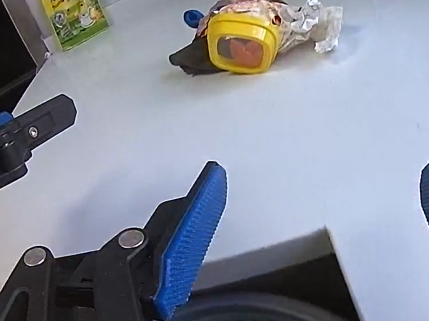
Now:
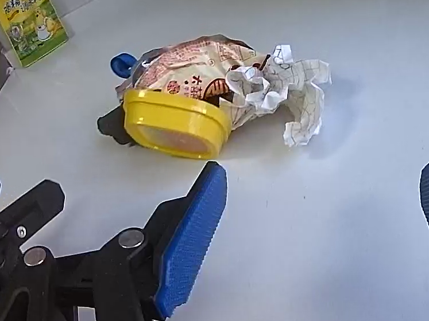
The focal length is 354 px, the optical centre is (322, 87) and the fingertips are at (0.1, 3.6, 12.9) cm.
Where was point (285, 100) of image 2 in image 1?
[315, 29]
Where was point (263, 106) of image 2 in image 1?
[302, 28]
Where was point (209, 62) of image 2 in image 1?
[260, 12]
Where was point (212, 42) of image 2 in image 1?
[261, 0]
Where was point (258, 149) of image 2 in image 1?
[295, 63]
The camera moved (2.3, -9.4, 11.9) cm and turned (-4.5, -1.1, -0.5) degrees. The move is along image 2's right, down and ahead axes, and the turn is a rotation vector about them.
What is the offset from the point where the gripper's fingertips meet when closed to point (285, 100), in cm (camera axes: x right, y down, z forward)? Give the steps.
In image 1: (315, 29)
Lens distortion: small
Without the rotation = (315, 29) rotated by (4.5, 1.1, 0.5) degrees = (322, 0)
Shift in y = 0 - 100 = -100 px
Pixels from centre = 0 - 87 = -87 px
Depth = (focal length * move down - pixels from centre * move ahead) / shift = (354 * (-9.4) - (-87) * 11.9) / (-100) = (-3327.6 - (-1035.3)) / (-100) = -2292.3 / (-100) = 22.9 cm
Right of the camera = (x - centre x) * depth / focal length = (285 - 322) * 22.9 / 354 = -2.4 cm
Down from the camera = (y - centre y) * depth / focal length = (100 - 87) * 22.9 / 354 = 0.8 cm
Offset = (right, down, depth) - fingertips = (-2.4, 0.8, 22.9) - (0.1, 3.6, 12.9) = (-2.5, -2.8, 10.0) cm
Between the fingers? no
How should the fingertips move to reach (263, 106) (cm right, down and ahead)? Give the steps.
In image 1: (302, 28)
Lens distortion: small
Without the rotation = (302, 28) rotated by (4.5, 1.1, 0.5) degrees = (309, -1)
Shift in y = -1 - 106 = -107 px
Pixels from centre = -1 - 87 = -88 px
Depth = (focal length * move down - pixels from centre * move ahead) / shift = (354 * (-9.4) - (-88) * 11.9) / (-107) = (-3327.6 - (-1047.2)) / (-107) = -2280.4 / (-107) = 21.3 cm
Right of the camera = (x - centre x) * depth / focal length = (263 - 322) * 21.3 / 354 = -3.6 cm
Down from the camera = (y - centre y) * depth / focal length = (106 - 87) * 21.3 / 354 = 1.1 cm
Offset = (right, down, depth) - fingertips = (-3.6, 1.1, 21.3) - (0.1, 3.6, 12.9) = (-3.7, -2.5, 8.4) cm
Between the fingers? no
